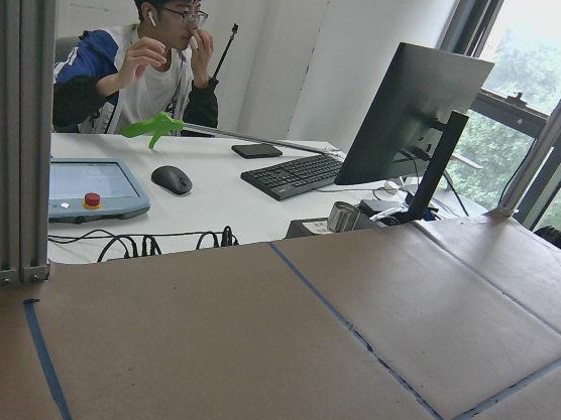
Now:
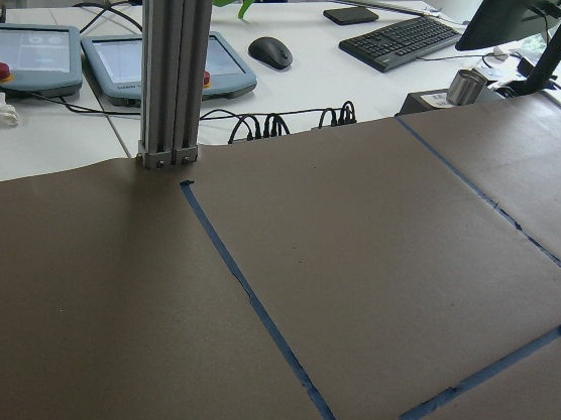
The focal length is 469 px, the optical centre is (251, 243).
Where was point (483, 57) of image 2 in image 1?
[374, 191]
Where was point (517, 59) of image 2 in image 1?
[405, 193]
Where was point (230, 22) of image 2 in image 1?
[141, 151]
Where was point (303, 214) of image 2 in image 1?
[149, 334]
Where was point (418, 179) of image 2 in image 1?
[278, 301]
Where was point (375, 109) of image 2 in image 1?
[265, 232]
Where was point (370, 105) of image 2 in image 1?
[261, 229]
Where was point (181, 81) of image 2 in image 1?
[24, 203]
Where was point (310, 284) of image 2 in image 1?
[137, 408]
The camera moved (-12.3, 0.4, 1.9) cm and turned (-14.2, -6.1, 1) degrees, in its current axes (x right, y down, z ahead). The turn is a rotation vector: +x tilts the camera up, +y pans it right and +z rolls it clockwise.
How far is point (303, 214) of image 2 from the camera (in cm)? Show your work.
Match in image 1: (149, 334)
Lens distortion: small
With the camera's turn undone = (149, 334) rotated by (14.2, 6.1, -1) degrees = (202, 217)
Shift in x = 202 - 303 = -101 px
Pixels from centre = 202 - 251 = -49 px
Depth = (focal length · move right - pixels from centre · move ahead) / shift = (469 · (-12.3) - (-49) · 1.9) / (-101) = (-5768.7 - (-93.1)) / (-101) = -5675.6 / (-101) = 56.2 cm
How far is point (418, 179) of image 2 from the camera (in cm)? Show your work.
Match in image 1: (278, 301)
Lens distortion: small
With the camera's turn undone = (278, 301) rotated by (14.2, 6.1, -1) degrees = (329, 183)
Shift in x = 329 - 418 = -89 px
Pixels from centre = 329 - 251 = 78 px
Depth = (focal length · move right - pixels from centre · move ahead) / shift = (469 · (-12.3) - 78 · 1.9) / (-89) = (-5768.7 - 148.2) / (-89) = -5916.9 / (-89) = 66.5 cm
